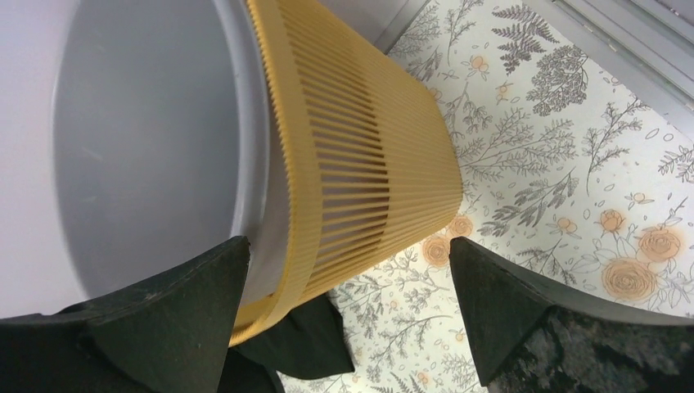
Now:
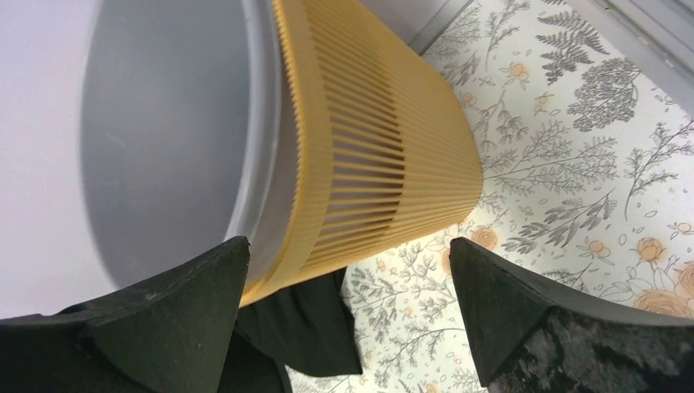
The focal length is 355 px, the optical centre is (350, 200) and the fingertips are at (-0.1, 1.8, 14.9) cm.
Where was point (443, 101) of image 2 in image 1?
[417, 100]
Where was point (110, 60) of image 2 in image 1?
[80, 75]
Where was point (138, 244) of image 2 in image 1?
[119, 260]
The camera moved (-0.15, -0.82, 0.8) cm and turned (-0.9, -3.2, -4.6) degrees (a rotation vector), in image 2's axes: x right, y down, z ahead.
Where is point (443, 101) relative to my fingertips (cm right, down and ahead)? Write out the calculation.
In image 1: (417, 100)
Lens distortion: small
Corrected for the turn = (417, 100) rotated by (0.9, 3.2, 4.6) degrees = (446, 99)
Parallax in x = 446 − 443 = 3 px, too small to triangulate
Estimated depth ≈ 34.7 cm
Right of the camera = (x − centre x) × depth ÷ focal length = (443 − 350) × 34.7 ÷ 355 = 9.1 cm
Down from the camera = (y − centre y) × depth ÷ focal length = (101 − 200) × 34.7 ÷ 355 = -9.7 cm
From the fingertips = (right, down, depth) − fingertips = (9.1, -9.7, 34.7) − (-0.1, 1.8, 14.9) = (9.2, -11.5, 19.8) cm
Between the fingers? no
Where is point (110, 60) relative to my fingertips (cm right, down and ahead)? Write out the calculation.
In image 1: (80, 75)
Lens distortion: small
Corrected for the turn = (80, 75) rotated by (0.9, 3.2, 4.6) degrees = (119, 54)
Parallax in x = 119 − 110 = 9 px, too small to triangulate
Estimated depth ≈ 28.2 cm
Right of the camera ≈ -19.4 cm
Down from the camera ≈ -11.3 cm
From the fingertips = (right, down, depth) − fingertips = (-19.4, -11.3, 28.2) − (-0.1, 1.8, 14.9) = (-19.3, -13.1, 13.3) cm
Between the fingers? no
